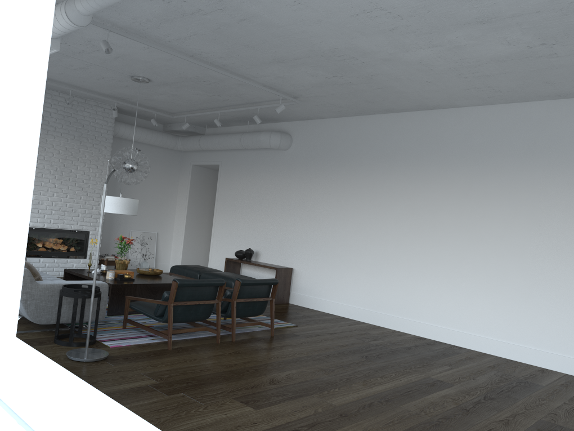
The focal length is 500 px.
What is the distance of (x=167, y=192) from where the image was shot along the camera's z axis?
1104 centimetres

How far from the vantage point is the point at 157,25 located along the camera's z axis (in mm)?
5065

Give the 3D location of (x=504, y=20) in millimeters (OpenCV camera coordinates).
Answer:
(1796, -1608, 4124)

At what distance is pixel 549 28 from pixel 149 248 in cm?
865

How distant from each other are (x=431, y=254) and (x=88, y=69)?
5.48 metres

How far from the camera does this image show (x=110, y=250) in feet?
33.3

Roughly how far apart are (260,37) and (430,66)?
186 centimetres

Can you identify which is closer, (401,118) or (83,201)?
(401,118)

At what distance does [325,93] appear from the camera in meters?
6.92

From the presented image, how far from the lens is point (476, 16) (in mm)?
4099

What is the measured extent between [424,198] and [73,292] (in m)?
4.77

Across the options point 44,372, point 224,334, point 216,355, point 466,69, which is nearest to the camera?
point 44,372

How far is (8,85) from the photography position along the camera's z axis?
8.51 ft

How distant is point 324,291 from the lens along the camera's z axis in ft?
26.9

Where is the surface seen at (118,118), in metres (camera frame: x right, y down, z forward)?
(-3.41, -1.97, 10.09)

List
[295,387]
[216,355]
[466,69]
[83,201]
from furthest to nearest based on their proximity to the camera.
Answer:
1. [83,201]
2. [466,69]
3. [216,355]
4. [295,387]

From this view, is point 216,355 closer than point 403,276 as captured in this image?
Yes

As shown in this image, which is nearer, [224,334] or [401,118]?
[224,334]

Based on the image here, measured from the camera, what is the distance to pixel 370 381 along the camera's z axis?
460 centimetres

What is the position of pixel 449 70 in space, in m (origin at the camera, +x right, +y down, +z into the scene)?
(1.77, -1.59, 5.46)

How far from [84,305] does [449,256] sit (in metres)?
4.64

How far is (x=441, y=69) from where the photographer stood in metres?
5.45

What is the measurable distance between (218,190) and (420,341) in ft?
17.4
